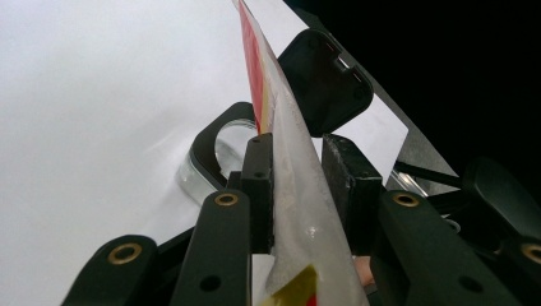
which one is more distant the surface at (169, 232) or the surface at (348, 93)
The surface at (169, 232)
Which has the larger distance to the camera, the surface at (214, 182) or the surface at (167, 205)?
The surface at (167, 205)
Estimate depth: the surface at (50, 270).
20.5 cm
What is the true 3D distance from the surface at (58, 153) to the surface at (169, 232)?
11.4 cm
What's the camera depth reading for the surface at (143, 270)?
5.5 cm
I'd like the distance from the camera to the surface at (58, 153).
23.1 cm
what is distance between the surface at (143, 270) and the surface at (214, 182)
15.3 cm
